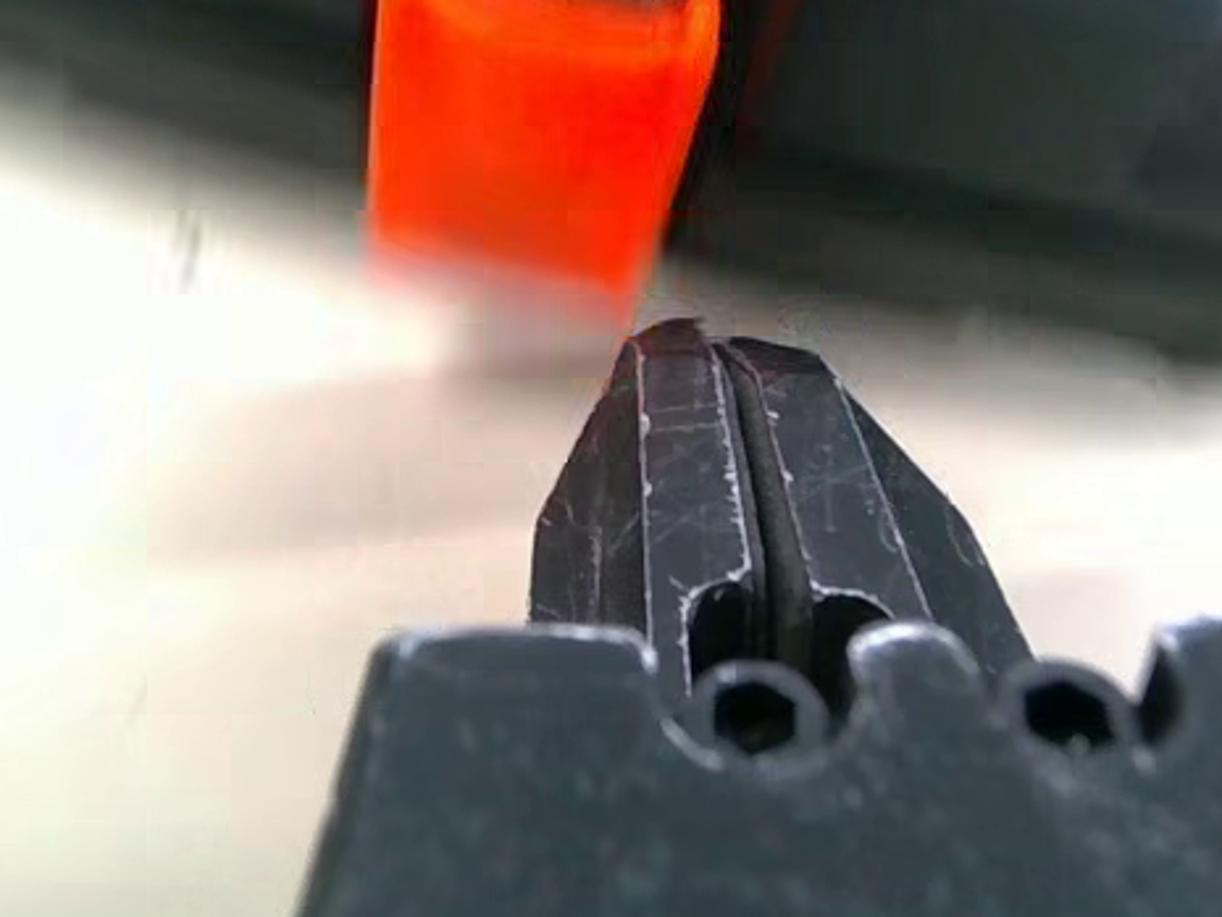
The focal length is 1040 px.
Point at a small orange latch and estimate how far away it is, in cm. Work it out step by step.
Pixel: (537, 93)
Endpoints: (376, 50), (692, 130)
Apparent size = √((692 - 376)² + (130 - 50)²) = 326 px
Real size ≈ 2.7 cm
Depth = focal length · real size / apparent size = 1040 · 2.7 / 326 = 8.6 cm
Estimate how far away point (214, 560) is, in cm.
10.3
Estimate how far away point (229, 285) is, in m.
0.119
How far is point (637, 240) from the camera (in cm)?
9.8
